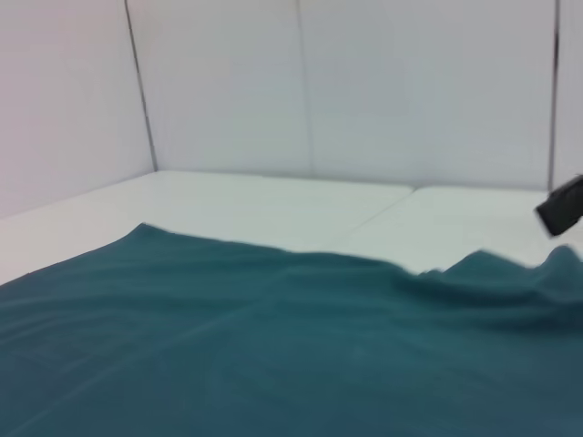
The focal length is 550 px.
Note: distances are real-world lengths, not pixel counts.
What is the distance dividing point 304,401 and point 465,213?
1.434 ft

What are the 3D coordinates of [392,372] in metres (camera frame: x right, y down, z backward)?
(0.076, 0.108, -0.400)

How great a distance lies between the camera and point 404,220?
2.387 feet

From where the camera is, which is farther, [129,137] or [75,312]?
[129,137]

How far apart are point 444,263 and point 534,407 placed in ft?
0.79

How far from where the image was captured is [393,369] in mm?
405

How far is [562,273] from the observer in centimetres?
48.6

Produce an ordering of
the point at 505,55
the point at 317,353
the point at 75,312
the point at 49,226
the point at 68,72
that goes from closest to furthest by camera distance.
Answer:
the point at 317,353 → the point at 75,312 → the point at 505,55 → the point at 49,226 → the point at 68,72

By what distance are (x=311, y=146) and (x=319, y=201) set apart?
166 millimetres

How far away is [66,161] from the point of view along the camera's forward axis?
1.03m

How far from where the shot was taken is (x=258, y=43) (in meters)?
0.98

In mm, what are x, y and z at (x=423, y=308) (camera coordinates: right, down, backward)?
(120, 75, -484)

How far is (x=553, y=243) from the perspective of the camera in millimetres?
603

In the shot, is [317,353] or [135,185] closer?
[317,353]

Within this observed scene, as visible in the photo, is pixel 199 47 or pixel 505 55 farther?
pixel 199 47

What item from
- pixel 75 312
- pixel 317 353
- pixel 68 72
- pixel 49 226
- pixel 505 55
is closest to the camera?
pixel 317 353

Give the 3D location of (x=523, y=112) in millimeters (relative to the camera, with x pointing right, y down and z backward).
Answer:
(328, -151, -773)

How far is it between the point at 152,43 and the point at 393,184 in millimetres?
566

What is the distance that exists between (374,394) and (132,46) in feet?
3.18

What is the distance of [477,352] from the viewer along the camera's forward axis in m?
0.41

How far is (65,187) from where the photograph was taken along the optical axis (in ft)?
3.40

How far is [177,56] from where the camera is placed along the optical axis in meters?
1.09

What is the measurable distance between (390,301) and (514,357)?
122 millimetres
